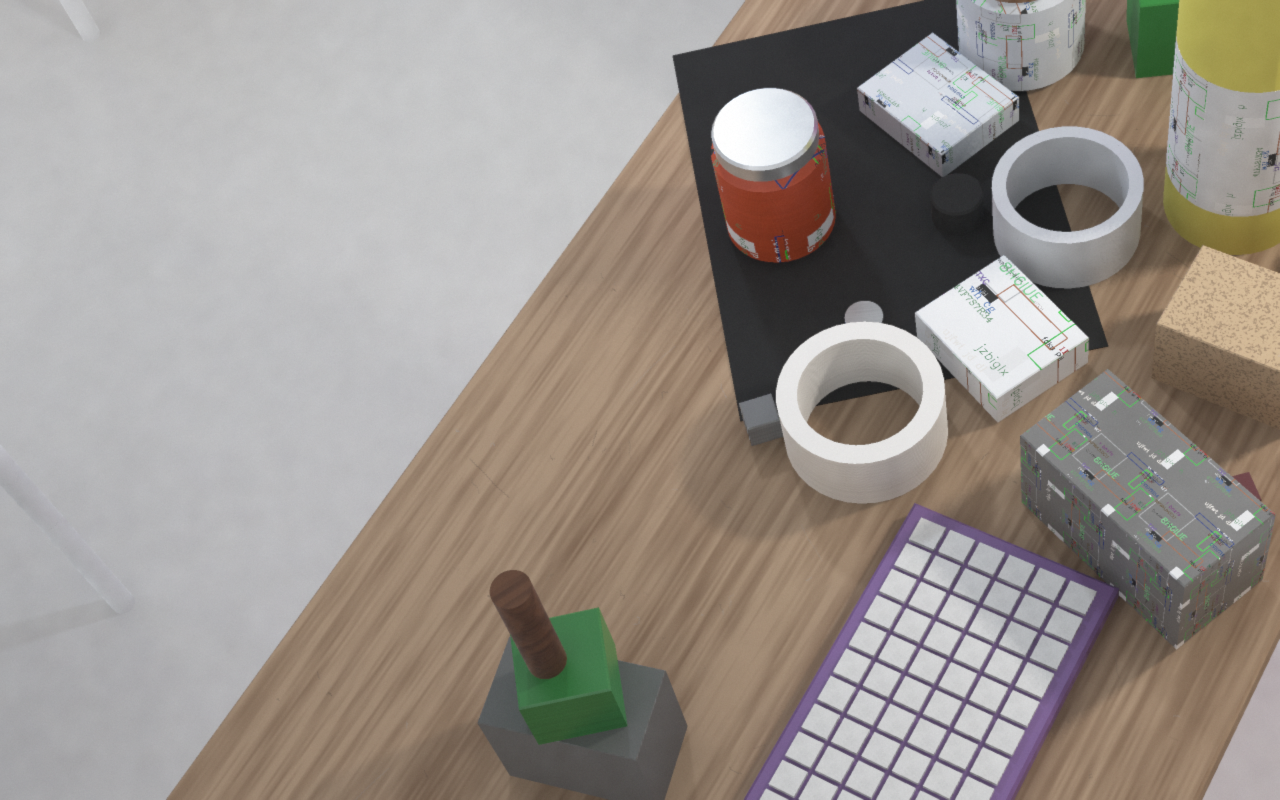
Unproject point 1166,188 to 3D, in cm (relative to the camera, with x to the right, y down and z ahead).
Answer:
(33.7, -13.5, 123.0)

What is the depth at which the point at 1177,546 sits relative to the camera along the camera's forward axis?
1036mm

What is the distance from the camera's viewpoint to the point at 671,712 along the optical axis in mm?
1076

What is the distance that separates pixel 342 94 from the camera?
107.72 inches

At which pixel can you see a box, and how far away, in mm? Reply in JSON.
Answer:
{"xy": [938, 104], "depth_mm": 1296}

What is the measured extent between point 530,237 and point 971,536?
1.47m

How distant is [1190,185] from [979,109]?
16.2cm

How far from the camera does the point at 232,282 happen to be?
2585 mm

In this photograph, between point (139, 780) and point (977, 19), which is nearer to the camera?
point (977, 19)

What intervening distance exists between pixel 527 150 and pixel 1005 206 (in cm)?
147.2

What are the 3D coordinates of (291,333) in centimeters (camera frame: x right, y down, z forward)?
(-45.6, -8.7, 252.0)

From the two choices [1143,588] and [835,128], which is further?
[835,128]

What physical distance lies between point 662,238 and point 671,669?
0.32 m

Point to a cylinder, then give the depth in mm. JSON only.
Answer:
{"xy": [528, 624], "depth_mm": 953}

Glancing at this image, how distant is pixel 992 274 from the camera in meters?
1.21

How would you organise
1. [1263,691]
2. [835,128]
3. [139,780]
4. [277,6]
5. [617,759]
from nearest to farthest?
[617,759], [835,128], [1263,691], [139,780], [277,6]

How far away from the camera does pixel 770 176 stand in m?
1.20

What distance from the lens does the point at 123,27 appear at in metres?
2.89

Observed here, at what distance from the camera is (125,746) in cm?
223.5
